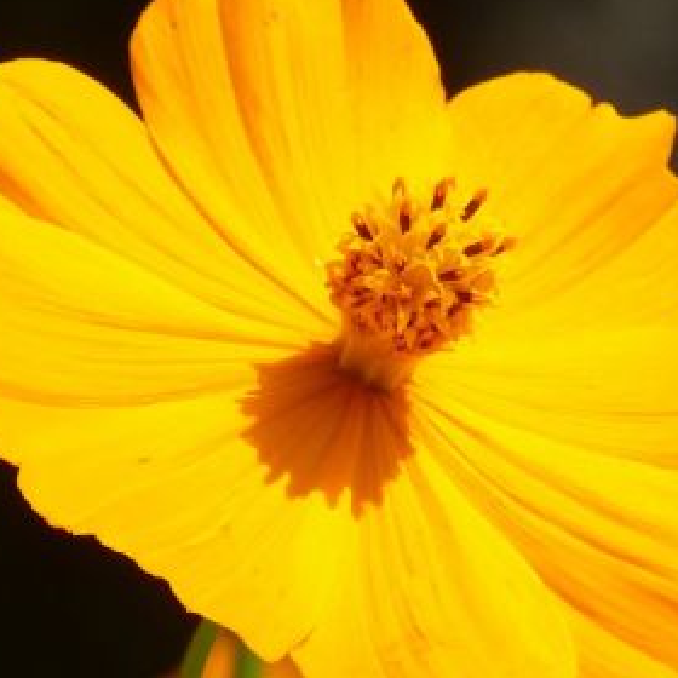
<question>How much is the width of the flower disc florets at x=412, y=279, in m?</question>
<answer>0.009 meters</answer>
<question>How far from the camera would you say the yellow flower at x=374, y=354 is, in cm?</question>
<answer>24.8 centimeters</answer>
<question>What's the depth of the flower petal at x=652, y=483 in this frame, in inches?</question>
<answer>9.5 inches</answer>
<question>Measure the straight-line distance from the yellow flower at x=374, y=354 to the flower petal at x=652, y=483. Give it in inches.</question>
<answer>0.8 inches</answer>
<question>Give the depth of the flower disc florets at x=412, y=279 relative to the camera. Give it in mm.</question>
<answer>238 millimeters</answer>
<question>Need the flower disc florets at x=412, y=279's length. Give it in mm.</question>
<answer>13 millimeters</answer>
